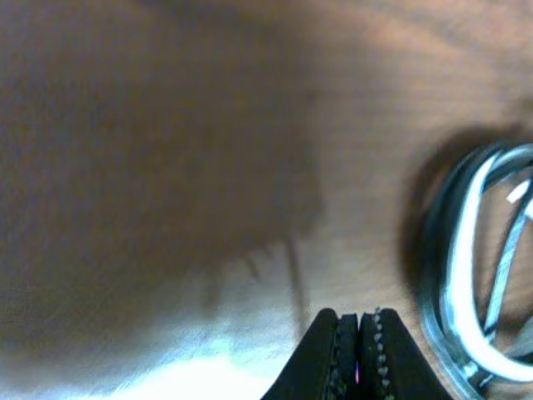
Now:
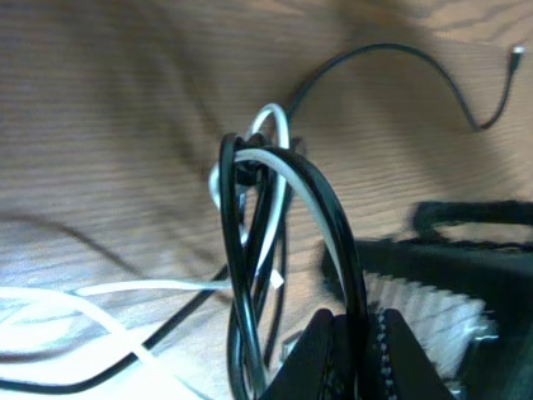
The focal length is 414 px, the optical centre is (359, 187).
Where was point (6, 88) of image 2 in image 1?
[305, 220]
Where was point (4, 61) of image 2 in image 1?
[306, 180]
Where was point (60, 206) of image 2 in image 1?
hidden
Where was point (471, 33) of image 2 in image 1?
out of view
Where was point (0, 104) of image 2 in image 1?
[295, 245]
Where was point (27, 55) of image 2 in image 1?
[332, 168]
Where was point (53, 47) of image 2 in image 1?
[363, 153]
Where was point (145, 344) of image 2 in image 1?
out of view
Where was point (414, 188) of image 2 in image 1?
out of view
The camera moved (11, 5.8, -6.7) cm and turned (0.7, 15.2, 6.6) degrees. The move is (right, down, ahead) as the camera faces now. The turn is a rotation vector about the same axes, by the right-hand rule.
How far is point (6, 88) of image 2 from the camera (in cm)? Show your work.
In image 1: (305, 220)
Lens distortion: small
Corrected for the turn = (305, 220) rotated by (-0.7, -15.2, -6.6) degrees = (191, 241)
Disparity in x = 191 - 6 = 185 px
Pixels from centre = 191 - 359 = -168 px
Depth = (focal length * move right - pixels from centre * move ahead) / disparity = (414 * 11 - (-168) * (-6.7)) / 185 = (4554 - 1125.6) / 185 = 3428.4 / 185 = 18.5 cm
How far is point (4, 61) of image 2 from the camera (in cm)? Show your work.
In image 1: (306, 180)
Lens distortion: small
Corrected for the turn = (306, 180) rotated by (-0.7, -15.2, -6.6) degrees = (188, 198)
Disparity in x = 188 - 4 = 184 px
Pixels from centre = 188 - 359 = -171 px
Depth = (focal length * move right - pixels from centre * move ahead) / disparity = (414 * 11 - (-171) * (-6.7)) / 184 = (4554 - 1145.7) / 184 = 3408.3 / 184 = 18.5 cm
